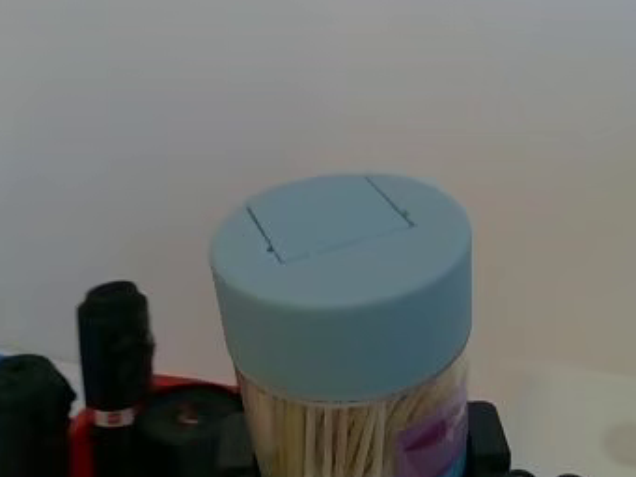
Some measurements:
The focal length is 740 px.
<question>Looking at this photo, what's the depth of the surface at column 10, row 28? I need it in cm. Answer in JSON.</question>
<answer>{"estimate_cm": 56.5}</answer>
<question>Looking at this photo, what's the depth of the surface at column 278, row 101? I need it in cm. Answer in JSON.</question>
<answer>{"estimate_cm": 52.1}</answer>
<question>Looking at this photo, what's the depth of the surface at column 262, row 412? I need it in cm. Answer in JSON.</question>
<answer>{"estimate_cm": 13.8}</answer>
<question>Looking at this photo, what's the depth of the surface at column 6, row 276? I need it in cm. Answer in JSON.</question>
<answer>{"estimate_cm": 65.2}</answer>
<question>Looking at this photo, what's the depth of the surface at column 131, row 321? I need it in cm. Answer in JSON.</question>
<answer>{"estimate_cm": 41.1}</answer>
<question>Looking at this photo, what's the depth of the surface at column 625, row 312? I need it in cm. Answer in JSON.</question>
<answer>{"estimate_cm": 49.7}</answer>
